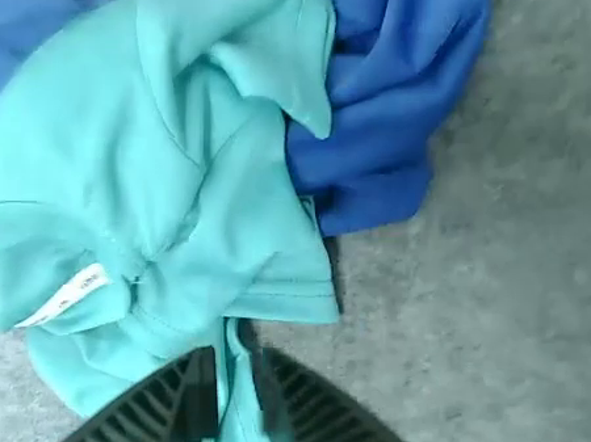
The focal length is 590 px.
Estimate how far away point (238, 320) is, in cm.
26.4
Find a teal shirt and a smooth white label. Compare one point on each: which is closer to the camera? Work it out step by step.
Teal shirt: at (125, 159), depth: about 19.7 cm
Smooth white label: at (92, 277), depth: about 22.4 cm
Comparison: 19.7 < 22.4
Answer: teal shirt
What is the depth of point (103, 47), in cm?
19.7
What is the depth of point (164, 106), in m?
0.19
